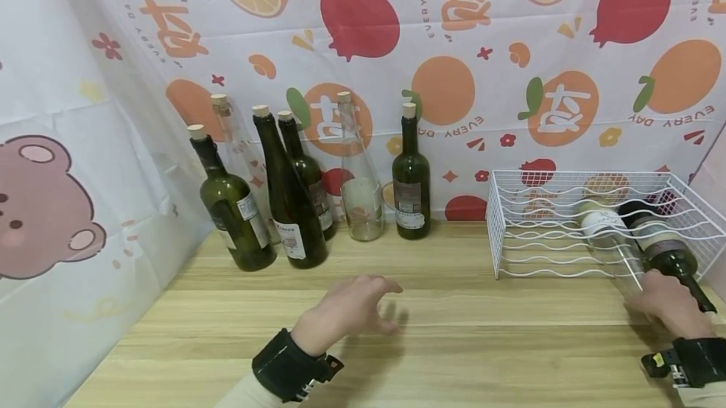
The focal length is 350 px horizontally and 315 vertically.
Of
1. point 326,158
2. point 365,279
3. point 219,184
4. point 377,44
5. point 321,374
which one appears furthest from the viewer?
point 326,158

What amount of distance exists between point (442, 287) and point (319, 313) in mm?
282

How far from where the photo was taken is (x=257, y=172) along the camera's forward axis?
0.751 m

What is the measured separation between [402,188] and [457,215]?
19.1cm

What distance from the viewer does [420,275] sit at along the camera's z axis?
0.651m

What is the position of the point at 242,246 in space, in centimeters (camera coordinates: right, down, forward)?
(-21.9, 8.7, 69.7)

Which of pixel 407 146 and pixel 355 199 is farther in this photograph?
pixel 355 199

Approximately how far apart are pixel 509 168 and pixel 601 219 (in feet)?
0.696

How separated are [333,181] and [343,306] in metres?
0.386

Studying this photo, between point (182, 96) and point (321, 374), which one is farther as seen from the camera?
point (182, 96)

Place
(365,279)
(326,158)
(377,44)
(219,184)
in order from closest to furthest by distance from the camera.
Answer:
(365,279), (377,44), (219,184), (326,158)

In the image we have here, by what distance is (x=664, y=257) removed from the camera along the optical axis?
1.767ft

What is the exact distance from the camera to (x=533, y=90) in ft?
1.822

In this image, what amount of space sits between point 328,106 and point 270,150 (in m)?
0.139

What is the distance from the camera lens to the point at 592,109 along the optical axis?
572 millimetres

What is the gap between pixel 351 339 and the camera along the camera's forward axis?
55.2cm

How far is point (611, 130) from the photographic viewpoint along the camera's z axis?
59.2 centimetres

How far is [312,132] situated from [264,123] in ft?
0.404

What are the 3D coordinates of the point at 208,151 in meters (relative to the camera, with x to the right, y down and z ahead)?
(-0.228, -0.088, 0.575)

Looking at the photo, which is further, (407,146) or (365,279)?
(407,146)

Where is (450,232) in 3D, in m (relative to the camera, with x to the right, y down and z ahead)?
(0.191, 0.070, 0.748)

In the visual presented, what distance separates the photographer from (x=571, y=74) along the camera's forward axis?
1.767ft

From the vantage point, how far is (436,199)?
754mm
